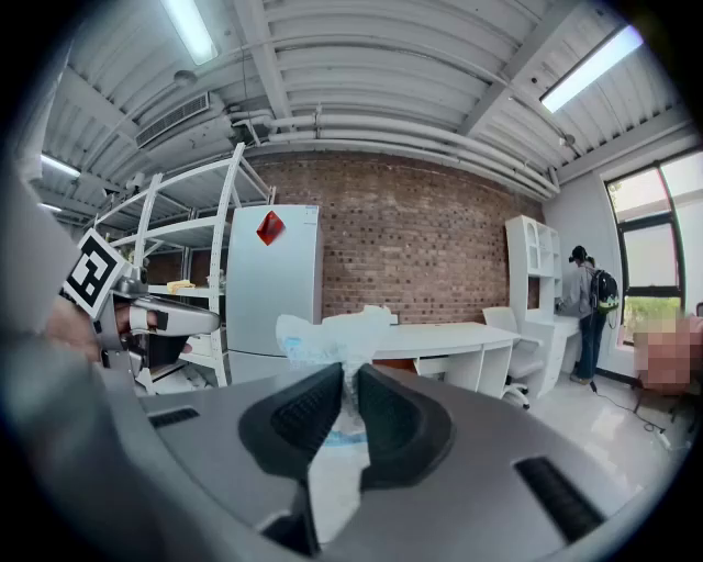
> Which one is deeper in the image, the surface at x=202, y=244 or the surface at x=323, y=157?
The surface at x=323, y=157
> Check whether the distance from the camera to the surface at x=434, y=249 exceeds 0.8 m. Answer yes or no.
Yes
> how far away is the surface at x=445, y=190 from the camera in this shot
~1.58 m
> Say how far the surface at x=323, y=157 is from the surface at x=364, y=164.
~0.44 m
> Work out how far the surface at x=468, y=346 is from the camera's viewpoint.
~0.94 m
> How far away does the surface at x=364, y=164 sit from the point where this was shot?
~1.53 m
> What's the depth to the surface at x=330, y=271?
~1.48 m
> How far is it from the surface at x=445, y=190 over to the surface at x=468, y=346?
~1.61 m
